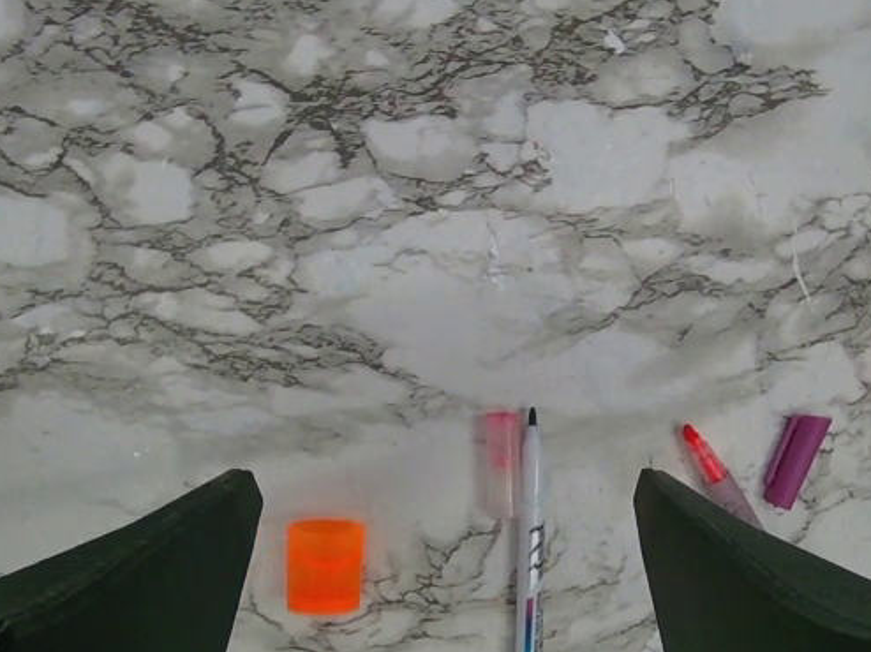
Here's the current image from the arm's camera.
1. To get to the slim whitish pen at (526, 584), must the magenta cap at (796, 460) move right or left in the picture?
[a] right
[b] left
[b]
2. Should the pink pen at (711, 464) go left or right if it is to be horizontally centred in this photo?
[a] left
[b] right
[a]
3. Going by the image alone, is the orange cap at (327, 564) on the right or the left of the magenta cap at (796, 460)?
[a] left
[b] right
[a]
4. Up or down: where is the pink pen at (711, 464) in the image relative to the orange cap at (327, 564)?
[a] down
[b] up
[b]
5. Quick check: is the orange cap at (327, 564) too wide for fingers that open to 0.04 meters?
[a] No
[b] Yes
[a]
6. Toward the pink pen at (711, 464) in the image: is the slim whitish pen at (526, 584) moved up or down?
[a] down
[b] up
[b]
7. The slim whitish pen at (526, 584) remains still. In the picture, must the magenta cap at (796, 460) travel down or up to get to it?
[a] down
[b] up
[a]
